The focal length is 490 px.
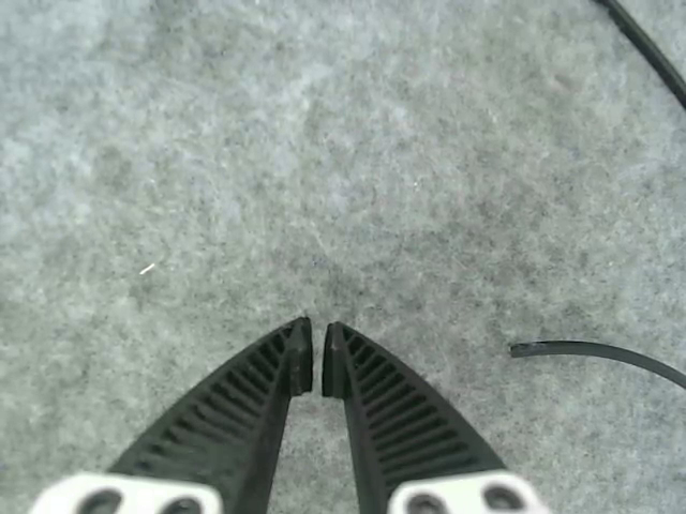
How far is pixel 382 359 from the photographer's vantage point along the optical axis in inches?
4.49

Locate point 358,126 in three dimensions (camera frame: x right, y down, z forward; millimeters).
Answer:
(6, -37, 142)

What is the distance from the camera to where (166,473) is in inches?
3.11

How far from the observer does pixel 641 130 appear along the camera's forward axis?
16.2cm

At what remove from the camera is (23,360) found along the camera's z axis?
0.130m

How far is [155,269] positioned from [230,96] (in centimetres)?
5.3

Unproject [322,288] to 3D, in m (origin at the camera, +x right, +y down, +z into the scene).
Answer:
(-0.005, 0.011, 0.143)

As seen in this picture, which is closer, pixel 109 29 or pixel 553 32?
pixel 109 29

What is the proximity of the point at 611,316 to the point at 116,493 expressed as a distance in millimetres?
154

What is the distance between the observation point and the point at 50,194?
0.130 m

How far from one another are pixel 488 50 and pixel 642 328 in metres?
0.106

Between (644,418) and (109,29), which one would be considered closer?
(109,29)

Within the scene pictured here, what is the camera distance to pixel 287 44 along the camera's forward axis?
0.452 ft

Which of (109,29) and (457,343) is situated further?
(457,343)

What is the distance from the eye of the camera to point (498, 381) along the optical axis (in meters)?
0.155

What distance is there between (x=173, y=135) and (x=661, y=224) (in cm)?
16.0

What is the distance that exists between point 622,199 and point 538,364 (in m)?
0.061

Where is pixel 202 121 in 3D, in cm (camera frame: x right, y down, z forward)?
(-3.8, -3.6, 13.5)

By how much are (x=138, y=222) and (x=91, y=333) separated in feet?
0.107

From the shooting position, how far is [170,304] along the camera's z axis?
0.137 meters

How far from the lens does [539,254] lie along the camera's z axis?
6.16 inches
